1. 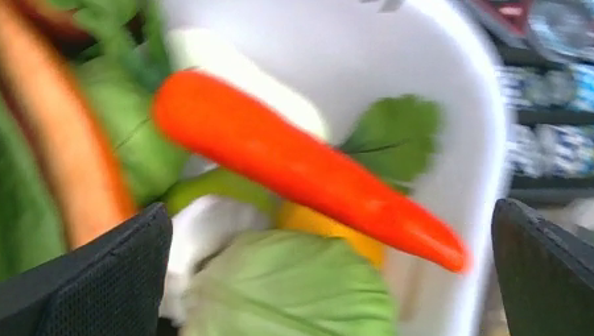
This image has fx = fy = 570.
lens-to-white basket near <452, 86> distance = 31.0 centimeters.
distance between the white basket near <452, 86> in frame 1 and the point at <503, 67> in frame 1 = 14.7 centimeters.
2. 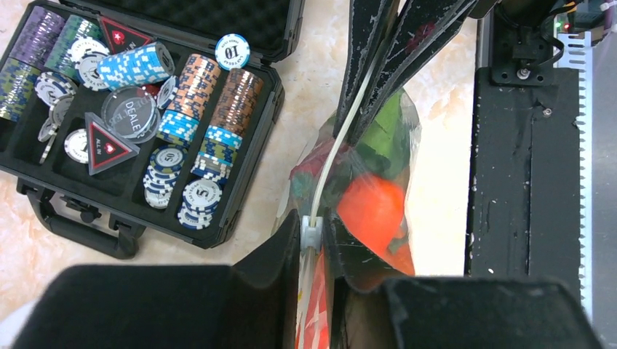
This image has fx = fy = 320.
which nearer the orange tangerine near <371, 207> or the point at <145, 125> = The orange tangerine near <371, 207>.
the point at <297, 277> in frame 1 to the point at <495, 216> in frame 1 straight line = 12.3 centimeters.
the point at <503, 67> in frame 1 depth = 43.2 centimeters.
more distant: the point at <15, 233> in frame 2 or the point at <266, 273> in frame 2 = The point at <15, 233> in frame 2.
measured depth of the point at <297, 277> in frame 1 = 25.0 centimeters.
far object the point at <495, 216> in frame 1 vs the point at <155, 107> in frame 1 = The point at <155, 107> in frame 1.
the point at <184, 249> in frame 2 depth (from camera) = 37.7 centimeters.
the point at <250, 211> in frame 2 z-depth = 37.9 centimeters.
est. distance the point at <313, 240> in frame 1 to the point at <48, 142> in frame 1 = 12.7 centimeters.
